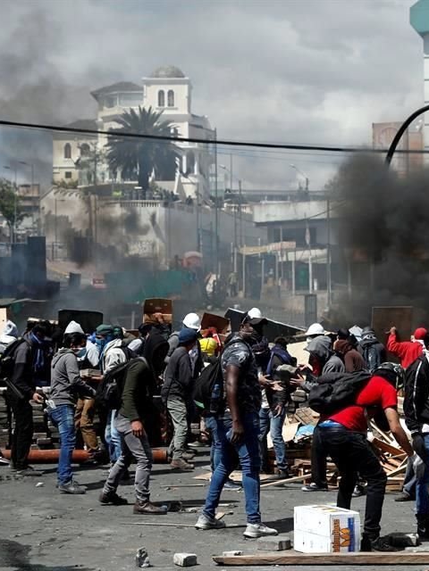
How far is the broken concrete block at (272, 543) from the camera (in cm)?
796.7
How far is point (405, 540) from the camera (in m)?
7.859
